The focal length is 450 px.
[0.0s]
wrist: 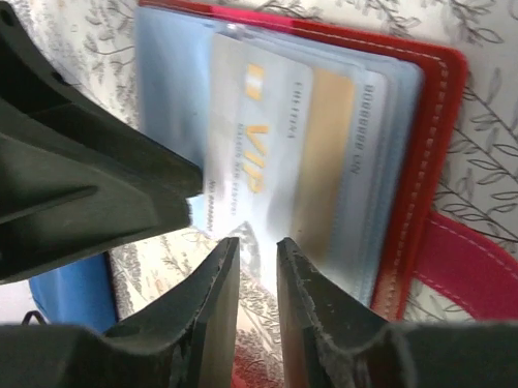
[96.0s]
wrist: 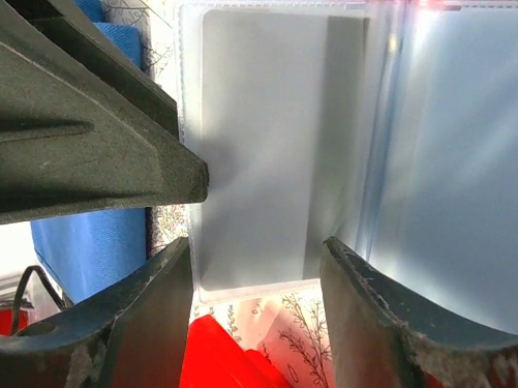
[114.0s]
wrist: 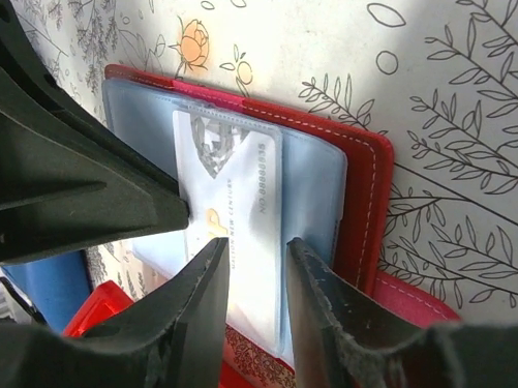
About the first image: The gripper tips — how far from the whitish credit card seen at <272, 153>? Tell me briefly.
Roughly 0.031 m.

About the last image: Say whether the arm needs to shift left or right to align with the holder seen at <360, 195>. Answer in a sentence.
I'd say right.

